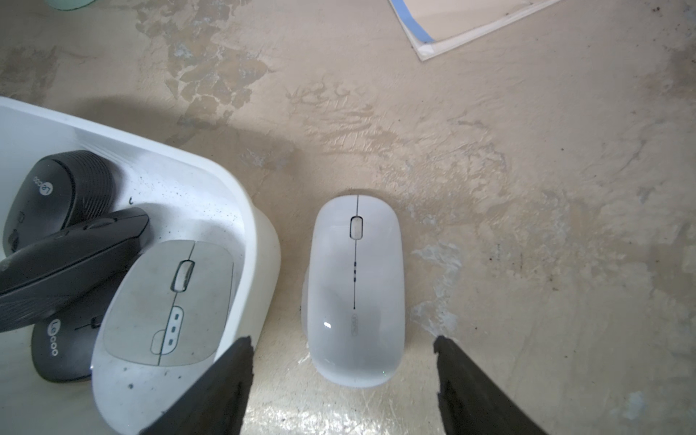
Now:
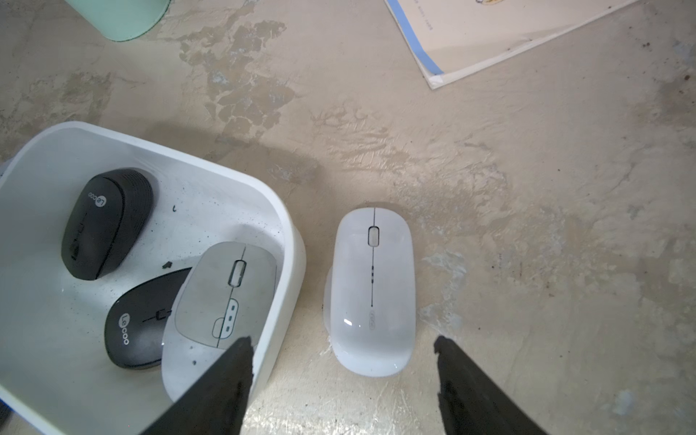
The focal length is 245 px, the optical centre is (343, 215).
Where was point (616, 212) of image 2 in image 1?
[624, 195]
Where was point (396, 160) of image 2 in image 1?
[382, 141]
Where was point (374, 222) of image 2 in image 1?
[357, 211]
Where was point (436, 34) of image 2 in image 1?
out of view
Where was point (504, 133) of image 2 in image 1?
[501, 110]
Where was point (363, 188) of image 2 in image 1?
[346, 173]
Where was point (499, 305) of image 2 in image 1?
[497, 301]
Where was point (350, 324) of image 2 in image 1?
[330, 329]
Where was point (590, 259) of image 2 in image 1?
[597, 248]
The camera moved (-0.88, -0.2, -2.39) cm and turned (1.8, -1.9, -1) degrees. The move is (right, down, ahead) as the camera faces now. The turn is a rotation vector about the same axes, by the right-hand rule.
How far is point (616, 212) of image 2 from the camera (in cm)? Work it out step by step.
Match in image 1: (624, 195)
Lens distortion: small
With the camera's turn undone = (624, 195) rotated by (-1.8, 1.9, 1) degrees = (643, 207)
Shift in x = 643 - 616 = 27 px
Pixels from centre = 643 - 343 = 300 px
Depth = (focal length * move right - pixels from centre * move ahead) / shift = (245 * (-0.88) - 300 * (-2.39)) / 27 = (-215.6 - (-717)) / 27 = 501.4 / 27 = 18.6 cm
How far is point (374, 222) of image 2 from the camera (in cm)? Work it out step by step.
Match in image 1: (357, 211)
Lens distortion: small
With the camera's turn undone = (357, 211) rotated by (-1.8, 1.9, 1) degrees = (365, 219)
Shift in x = 365 - 374 = -9 px, too small to triangulate
Depth ~ 18.4 cm
